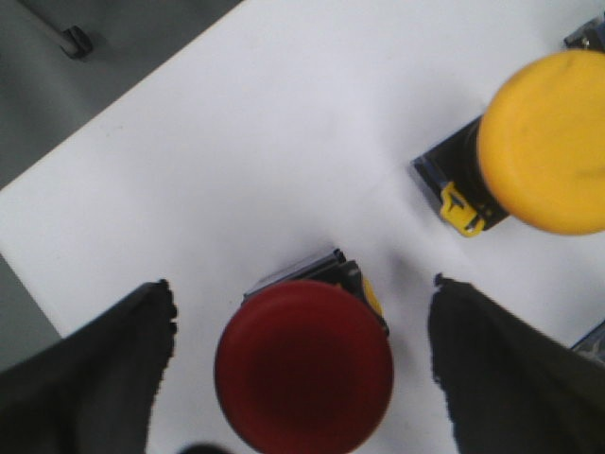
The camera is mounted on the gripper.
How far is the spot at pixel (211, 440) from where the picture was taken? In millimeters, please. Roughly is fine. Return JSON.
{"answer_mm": 174}
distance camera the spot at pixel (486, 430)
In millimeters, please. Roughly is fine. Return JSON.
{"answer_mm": 90}
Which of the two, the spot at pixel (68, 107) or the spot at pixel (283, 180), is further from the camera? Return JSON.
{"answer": "spot at pixel (68, 107)"}
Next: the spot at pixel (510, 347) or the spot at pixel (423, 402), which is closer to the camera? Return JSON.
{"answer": "spot at pixel (510, 347)"}
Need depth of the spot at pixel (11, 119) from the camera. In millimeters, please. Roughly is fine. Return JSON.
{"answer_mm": 927}
